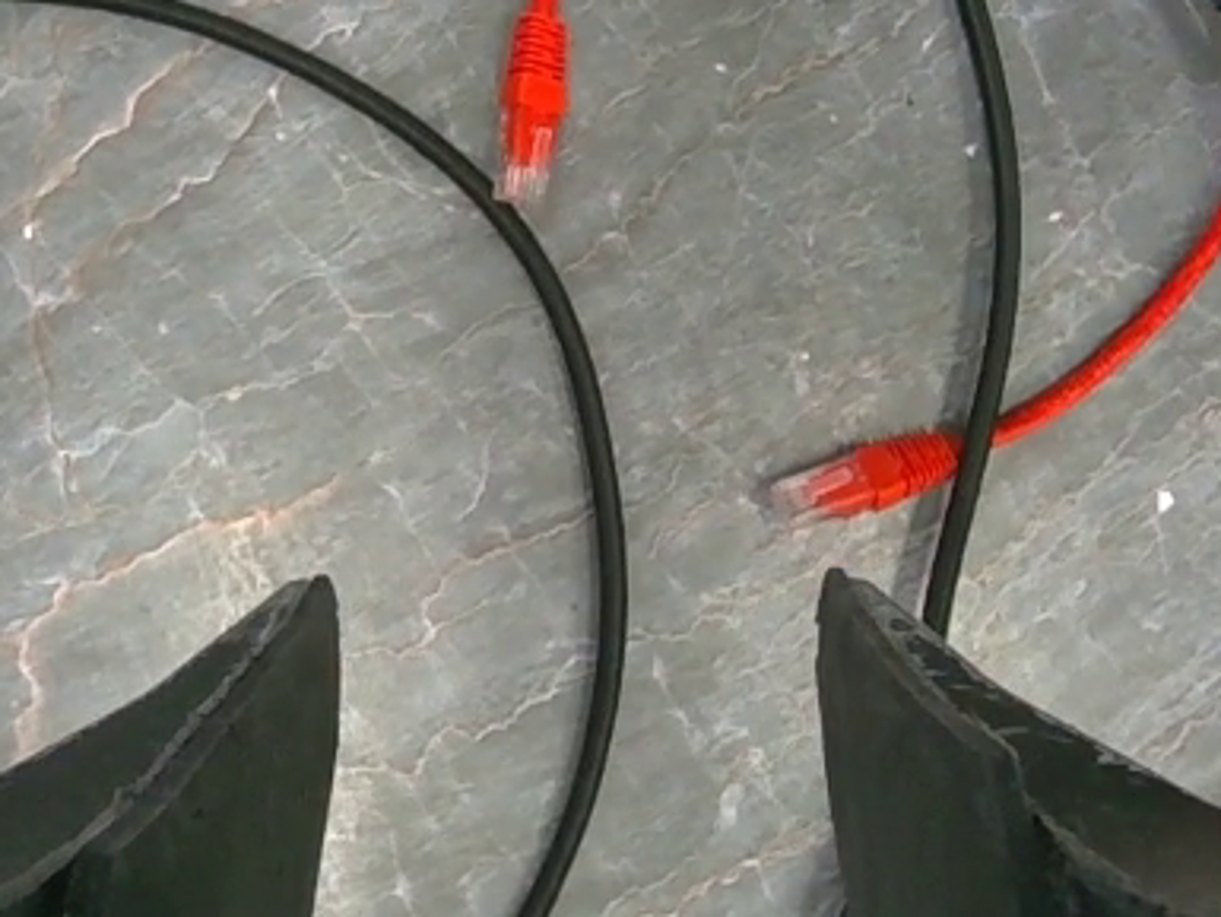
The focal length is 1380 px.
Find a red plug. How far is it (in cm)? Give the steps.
Pixel: (534, 77)
Endpoints: (531, 202), (536, 14)
Size in the image = √((536 - 531)² + (202 - 14)²) = 188 px
Real size ≈ 4.2 cm
Distance = focal length · real size / size in the image = 1380 · 4.2 / 188 = 30.8 cm
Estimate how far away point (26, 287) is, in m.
0.31
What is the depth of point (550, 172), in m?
0.32
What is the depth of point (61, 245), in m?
0.31
